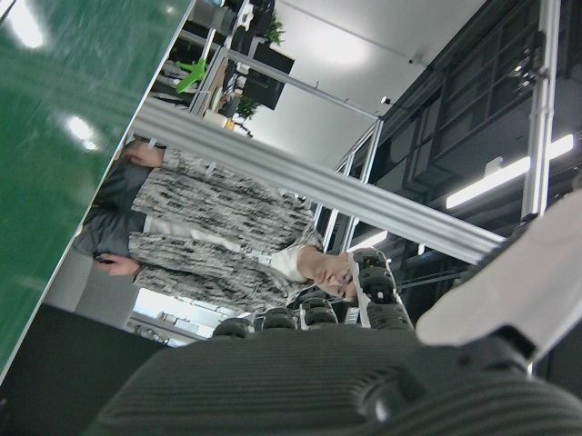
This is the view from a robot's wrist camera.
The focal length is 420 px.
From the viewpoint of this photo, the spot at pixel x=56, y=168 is thirteen inches away.
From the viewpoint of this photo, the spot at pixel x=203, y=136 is twenty-seven inches away.
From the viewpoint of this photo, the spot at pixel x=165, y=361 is four inches away.
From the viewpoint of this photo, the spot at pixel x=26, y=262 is thirteen inches away.
